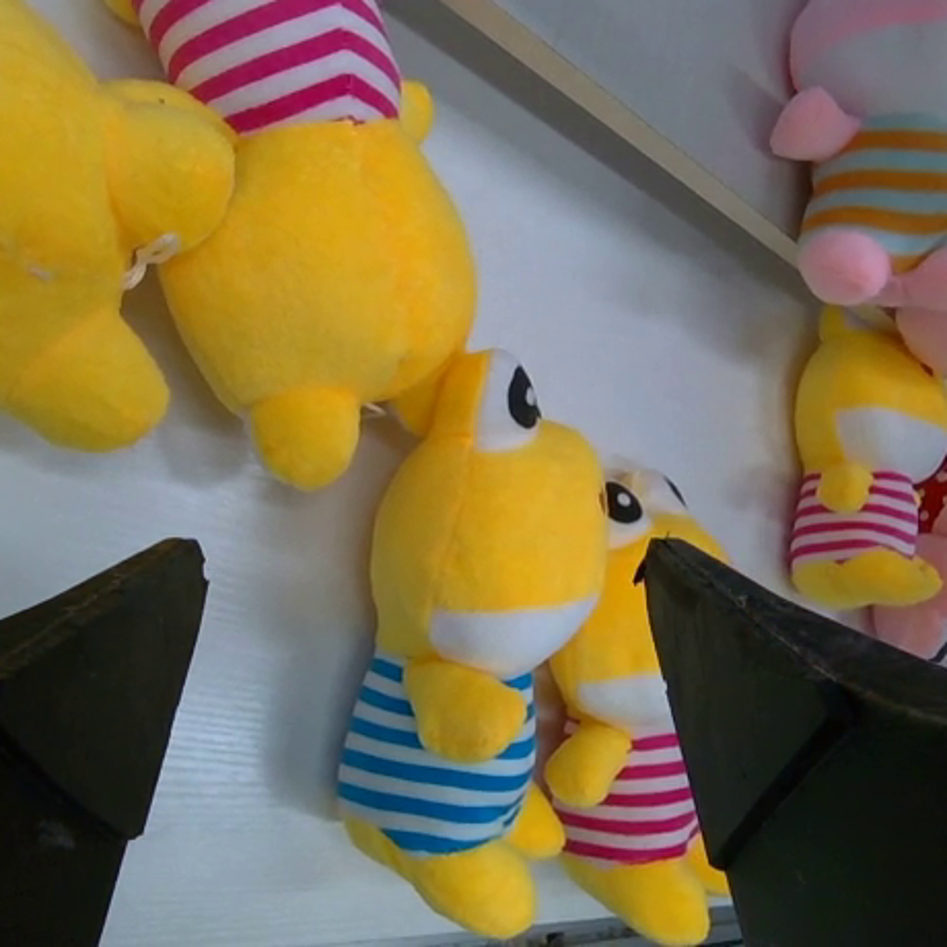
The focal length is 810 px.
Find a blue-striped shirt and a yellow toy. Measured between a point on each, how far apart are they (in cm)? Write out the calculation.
Blue-striped shirt: at (433, 803), depth ≈ 28.0 cm
Yellow toy: at (486, 554), depth ≈ 26.7 cm
Difference in the image plane ≈ 9.0 cm
Depth difference = 28.0 − 26.7 = 1.3 cm
Total distance = √(difference in the image plane² + depth difference²) = √(9.0² + 1.3²) = 9.1 cm
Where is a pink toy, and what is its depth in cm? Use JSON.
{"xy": [917, 52], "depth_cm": 36.2}
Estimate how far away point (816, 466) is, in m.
0.510
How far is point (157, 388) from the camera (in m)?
0.224
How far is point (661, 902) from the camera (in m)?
0.336
